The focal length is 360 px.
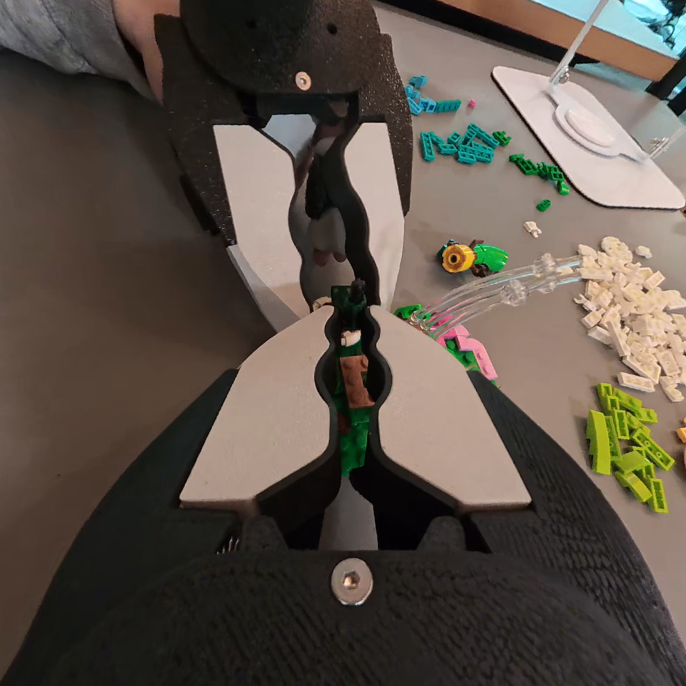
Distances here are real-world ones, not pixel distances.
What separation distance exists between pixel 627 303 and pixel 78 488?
32.6 centimetres

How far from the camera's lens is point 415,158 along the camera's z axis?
27.9cm

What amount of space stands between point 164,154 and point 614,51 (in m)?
0.63

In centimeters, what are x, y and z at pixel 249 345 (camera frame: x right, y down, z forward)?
(-4.4, 0.1, 17.0)

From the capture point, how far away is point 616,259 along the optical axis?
0.28m

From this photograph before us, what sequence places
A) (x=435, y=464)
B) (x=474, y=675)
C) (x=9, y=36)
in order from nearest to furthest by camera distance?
(x=474, y=675) < (x=435, y=464) < (x=9, y=36)

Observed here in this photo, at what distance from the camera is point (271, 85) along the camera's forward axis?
0.409ft

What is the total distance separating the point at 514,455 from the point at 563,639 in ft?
0.10

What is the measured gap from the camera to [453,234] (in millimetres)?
248

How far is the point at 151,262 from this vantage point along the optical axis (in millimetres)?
177

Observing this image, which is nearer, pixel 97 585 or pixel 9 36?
pixel 97 585

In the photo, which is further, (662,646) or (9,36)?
(9,36)

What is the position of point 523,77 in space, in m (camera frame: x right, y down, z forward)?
(0.217, -0.318, 0.412)

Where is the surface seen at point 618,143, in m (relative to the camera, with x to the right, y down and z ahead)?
(0.310, -0.224, 0.386)

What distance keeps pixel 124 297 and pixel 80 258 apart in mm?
29

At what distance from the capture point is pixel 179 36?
116 millimetres

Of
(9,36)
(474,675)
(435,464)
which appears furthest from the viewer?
(9,36)

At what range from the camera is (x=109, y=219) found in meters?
0.18

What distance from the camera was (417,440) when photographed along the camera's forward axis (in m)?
0.08

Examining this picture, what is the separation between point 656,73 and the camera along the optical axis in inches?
20.24

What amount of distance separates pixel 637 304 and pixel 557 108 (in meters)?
0.27

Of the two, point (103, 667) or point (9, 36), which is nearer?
point (103, 667)

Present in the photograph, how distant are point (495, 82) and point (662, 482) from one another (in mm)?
423
